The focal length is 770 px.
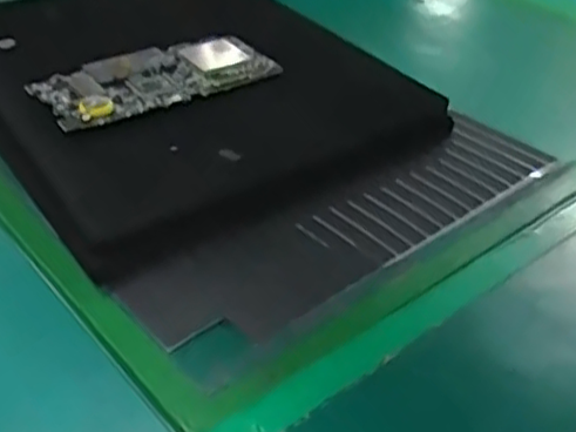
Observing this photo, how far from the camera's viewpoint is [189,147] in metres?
0.450

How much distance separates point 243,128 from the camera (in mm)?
450

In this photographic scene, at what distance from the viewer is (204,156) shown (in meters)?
0.440

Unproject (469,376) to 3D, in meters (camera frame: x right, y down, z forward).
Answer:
(0.082, 0.072, 0.343)

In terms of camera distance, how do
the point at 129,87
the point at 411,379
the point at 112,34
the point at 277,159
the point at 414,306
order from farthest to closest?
1. the point at 112,34
2. the point at 129,87
3. the point at 277,159
4. the point at 414,306
5. the point at 411,379

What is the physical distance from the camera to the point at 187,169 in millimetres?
436

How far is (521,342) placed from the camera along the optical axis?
356 millimetres

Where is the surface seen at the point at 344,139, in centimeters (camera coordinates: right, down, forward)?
(3.3, -4.5, 45.4)

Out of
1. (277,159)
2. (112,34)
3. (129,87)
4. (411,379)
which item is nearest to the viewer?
(411,379)

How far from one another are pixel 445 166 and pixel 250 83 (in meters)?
0.136

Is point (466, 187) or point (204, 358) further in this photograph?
point (466, 187)

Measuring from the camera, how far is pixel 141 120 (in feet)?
1.529

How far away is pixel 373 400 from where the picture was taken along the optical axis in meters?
0.334

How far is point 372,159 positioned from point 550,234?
0.118 metres

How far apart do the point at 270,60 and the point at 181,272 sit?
17.4 cm

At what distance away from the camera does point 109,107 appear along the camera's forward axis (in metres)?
0.464

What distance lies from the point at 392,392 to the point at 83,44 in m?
0.404

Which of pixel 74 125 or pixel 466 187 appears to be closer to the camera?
pixel 74 125

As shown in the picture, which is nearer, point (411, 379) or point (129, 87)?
point (411, 379)

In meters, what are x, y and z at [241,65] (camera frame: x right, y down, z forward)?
(-0.031, -0.099, 0.509)

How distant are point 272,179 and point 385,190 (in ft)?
0.240

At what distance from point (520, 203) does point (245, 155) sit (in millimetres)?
158

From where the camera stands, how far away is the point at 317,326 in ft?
1.216
